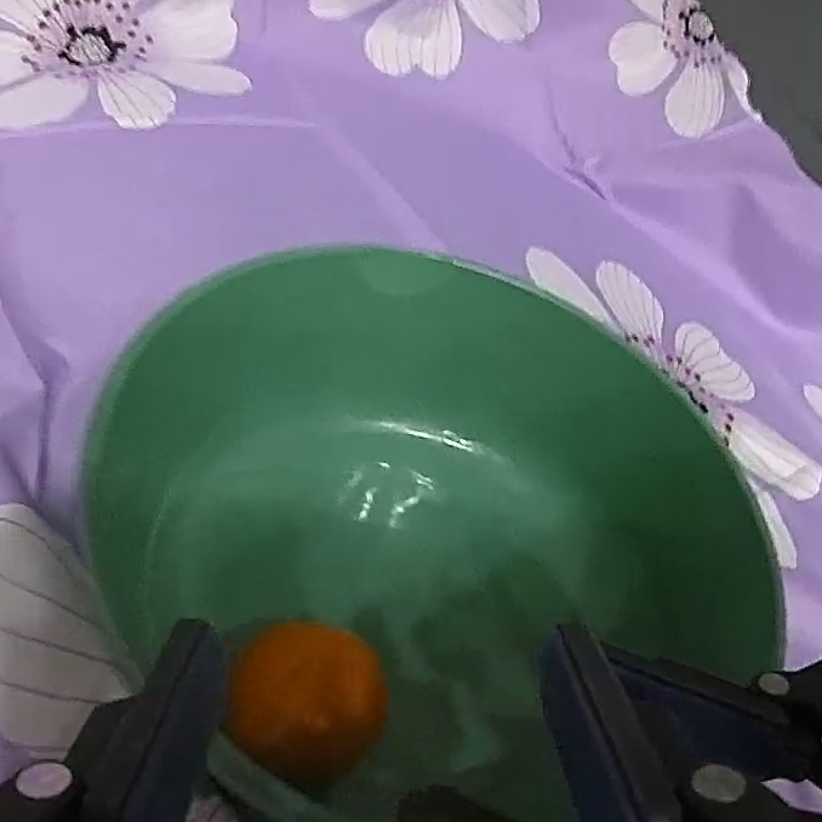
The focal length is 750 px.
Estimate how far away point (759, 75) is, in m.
0.603
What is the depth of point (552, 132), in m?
0.627
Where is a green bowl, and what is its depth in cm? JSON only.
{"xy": [399, 449], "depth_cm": 29.2}
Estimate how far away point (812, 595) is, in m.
0.339
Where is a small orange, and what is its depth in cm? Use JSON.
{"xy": [304, 689], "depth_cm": 18.3}
